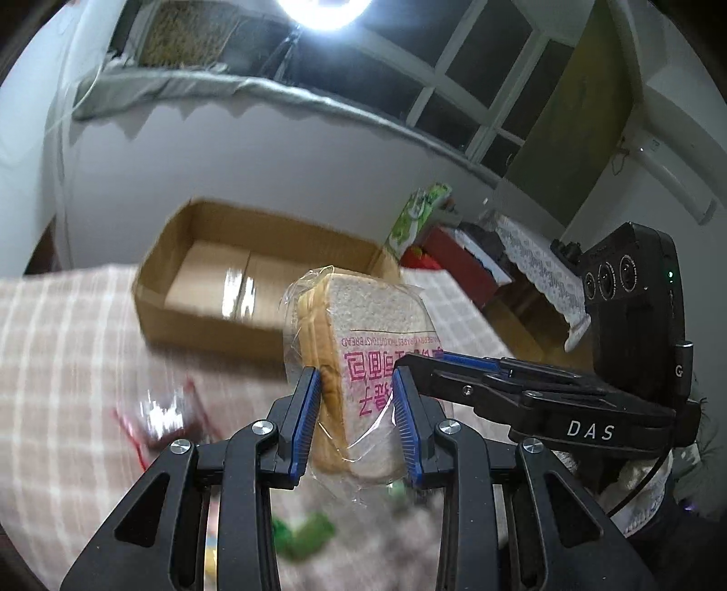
<question>Are the camera and the red shiny packet at x=159, y=418 separated by more than 9 cm? (Y/N)</question>
<answer>Y.</answer>
<question>Are the camera and the open cardboard box at x=191, y=318 separated by more than 40 cm? (Y/N)</question>
<answer>N.</answer>
<question>Are the camera and pixel x=401, y=191 separated by more than 35 cm? (Y/N)</question>
<answer>Y.</answer>
<question>Are the camera and pixel x=406, y=494 separated by more than 14 cm? (Y/N)</question>
<answer>Y.</answer>
<question>Are the camera and pixel x=515, y=417 separated by more than 6 cm? (Y/N)</question>
<answer>Y.</answer>
<question>Are the camera and pixel x=161, y=157 separated by more than 110 cm? (Y/N)</question>
<answer>N.</answer>
<question>Give me the range from the camera to pixel x=344, y=228. [centimetres]</question>
<answer>89.9</answer>
<question>Next, the distance between pixel x=161, y=157 and pixel x=344, y=228. [centimetres]</question>
<answer>60.6</answer>
